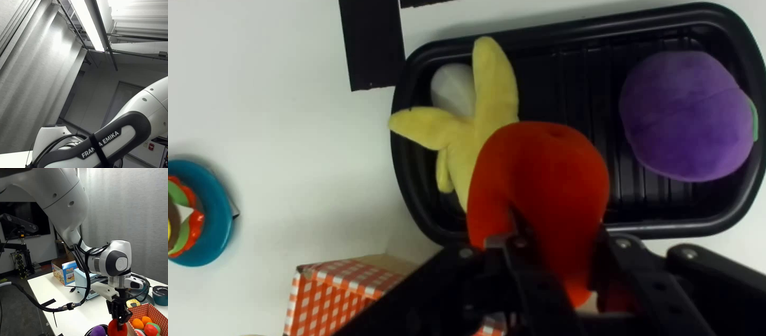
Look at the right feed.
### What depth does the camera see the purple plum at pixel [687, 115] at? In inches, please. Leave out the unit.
7.9

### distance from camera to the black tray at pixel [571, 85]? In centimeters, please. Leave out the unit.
28.5

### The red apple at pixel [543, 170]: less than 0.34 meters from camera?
Yes

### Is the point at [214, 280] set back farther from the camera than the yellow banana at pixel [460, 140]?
Yes

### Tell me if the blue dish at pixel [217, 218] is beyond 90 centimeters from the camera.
No

